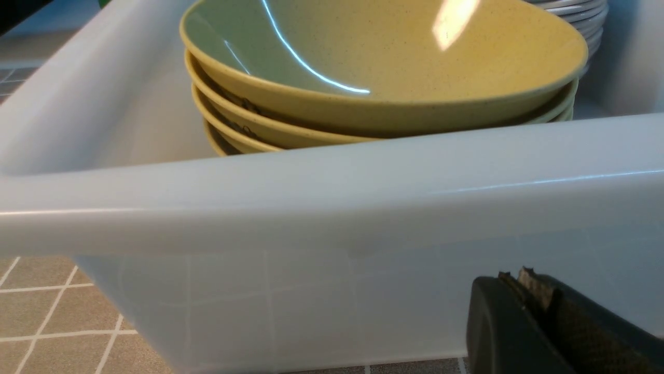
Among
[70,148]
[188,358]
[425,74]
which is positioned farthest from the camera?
[425,74]

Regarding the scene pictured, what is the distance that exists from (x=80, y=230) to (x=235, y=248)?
4.4 cm

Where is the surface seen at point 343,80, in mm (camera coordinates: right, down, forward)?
(7, -85, 352)

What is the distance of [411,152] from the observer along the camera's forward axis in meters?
0.139

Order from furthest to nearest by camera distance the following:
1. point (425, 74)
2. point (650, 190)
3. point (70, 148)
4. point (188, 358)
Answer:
point (425, 74)
point (188, 358)
point (70, 148)
point (650, 190)

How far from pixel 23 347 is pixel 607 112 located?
1.537 feet

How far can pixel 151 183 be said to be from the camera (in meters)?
0.138

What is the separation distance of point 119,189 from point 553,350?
119mm

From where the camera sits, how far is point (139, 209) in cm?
13.1

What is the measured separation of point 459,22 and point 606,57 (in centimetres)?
16.2

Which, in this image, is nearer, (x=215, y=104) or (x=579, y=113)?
(x=215, y=104)

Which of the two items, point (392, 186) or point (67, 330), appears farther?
point (67, 330)

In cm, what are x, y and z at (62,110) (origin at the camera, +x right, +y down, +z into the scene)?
(-11.2, -3.4, 19.3)

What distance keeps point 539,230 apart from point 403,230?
0.037m

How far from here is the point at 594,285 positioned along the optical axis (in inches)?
8.04

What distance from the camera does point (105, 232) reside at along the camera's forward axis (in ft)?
0.435

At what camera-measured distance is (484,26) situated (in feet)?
1.080

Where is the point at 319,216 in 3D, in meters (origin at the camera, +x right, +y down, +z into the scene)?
(-0.004, 0.006, 0.126)

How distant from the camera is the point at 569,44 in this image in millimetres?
266

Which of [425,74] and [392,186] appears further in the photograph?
[425,74]

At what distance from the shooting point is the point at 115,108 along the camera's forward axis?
0.750 ft

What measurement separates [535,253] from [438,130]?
63mm

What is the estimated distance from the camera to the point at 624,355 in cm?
8.4
